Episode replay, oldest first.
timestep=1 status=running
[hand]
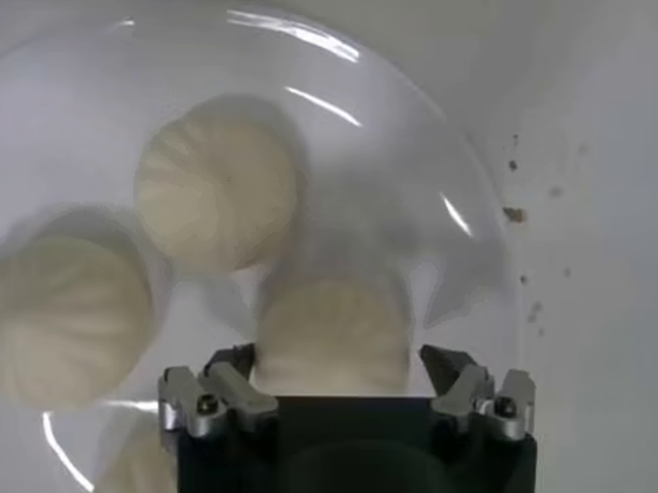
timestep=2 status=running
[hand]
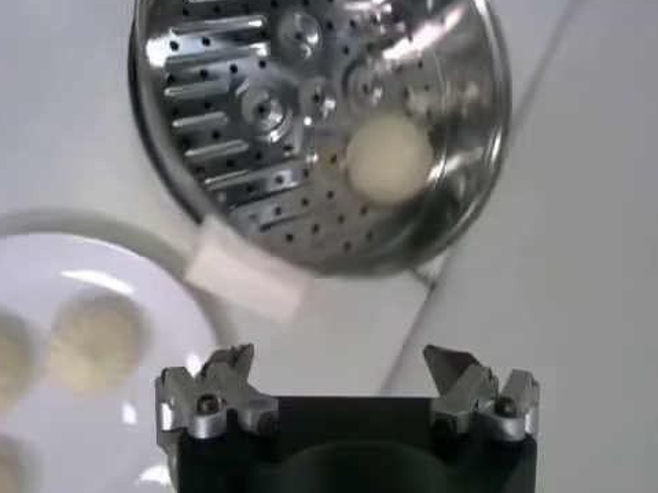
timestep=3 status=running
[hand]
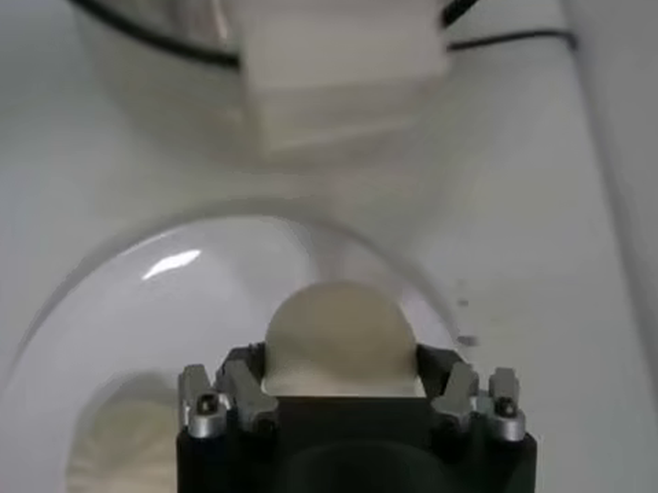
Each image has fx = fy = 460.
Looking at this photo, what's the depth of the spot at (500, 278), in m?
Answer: The depth is 0.367 m.
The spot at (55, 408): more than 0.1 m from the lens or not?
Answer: yes
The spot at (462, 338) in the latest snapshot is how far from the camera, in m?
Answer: Maybe 0.350 m.
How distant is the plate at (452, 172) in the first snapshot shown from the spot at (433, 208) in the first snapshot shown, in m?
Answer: 0.023 m
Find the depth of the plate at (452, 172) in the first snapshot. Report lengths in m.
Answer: Somewhere near 0.254 m.
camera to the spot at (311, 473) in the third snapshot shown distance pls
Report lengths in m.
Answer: About 0.125 m from the camera.
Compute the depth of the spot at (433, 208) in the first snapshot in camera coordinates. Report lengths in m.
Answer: Maybe 0.253 m.
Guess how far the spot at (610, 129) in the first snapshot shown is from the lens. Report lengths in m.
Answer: 0.281 m from the camera.
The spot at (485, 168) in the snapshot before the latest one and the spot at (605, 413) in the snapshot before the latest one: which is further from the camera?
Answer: The spot at (605, 413) in the snapshot before the latest one is further.
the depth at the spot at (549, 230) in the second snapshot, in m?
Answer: About 0.696 m.
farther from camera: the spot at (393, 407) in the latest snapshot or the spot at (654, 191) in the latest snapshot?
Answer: The spot at (654, 191) in the latest snapshot is further.
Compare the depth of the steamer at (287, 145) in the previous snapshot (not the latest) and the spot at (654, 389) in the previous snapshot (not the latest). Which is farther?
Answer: I think the spot at (654, 389) in the previous snapshot (not the latest).
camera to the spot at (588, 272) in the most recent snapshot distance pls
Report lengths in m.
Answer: Looks like 0.379 m.
